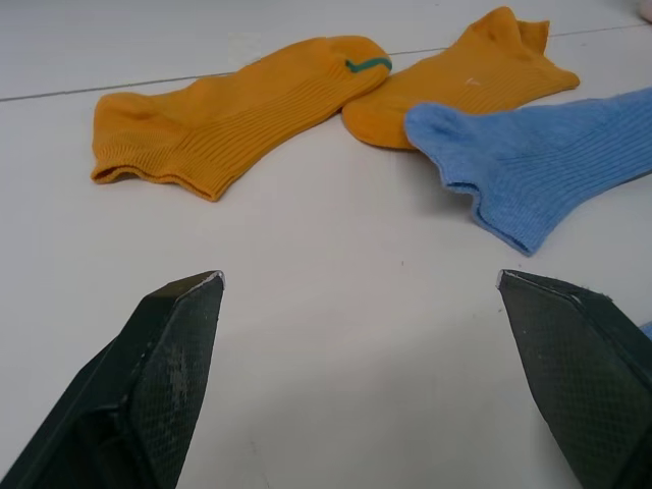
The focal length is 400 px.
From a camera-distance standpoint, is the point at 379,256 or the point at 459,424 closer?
the point at 459,424

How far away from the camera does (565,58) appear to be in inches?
13.11

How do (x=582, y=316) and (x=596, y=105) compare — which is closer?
(x=582, y=316)

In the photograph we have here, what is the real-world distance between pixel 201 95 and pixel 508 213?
0.614 feet

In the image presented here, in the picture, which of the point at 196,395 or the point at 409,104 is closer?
the point at 196,395

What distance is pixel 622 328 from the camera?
0.211 ft

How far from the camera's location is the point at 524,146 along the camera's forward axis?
0.24 meters

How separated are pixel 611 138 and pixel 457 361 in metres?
0.19

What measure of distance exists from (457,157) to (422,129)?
0.03 metres

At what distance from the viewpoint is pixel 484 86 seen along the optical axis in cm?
27.8

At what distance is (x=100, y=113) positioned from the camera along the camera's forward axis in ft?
0.71

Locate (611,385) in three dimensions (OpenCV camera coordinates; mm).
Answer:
(44, 22, 61)

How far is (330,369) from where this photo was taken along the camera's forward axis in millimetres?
147

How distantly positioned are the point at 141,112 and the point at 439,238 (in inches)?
6.76

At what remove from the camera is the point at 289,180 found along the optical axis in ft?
0.69

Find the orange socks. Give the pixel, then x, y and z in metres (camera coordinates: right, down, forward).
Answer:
[229, 117], at (-0.054, -0.073, 0.235)

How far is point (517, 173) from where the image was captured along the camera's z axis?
0.717ft

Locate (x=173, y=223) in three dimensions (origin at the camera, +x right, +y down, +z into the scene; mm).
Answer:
(-70, -9, 188)
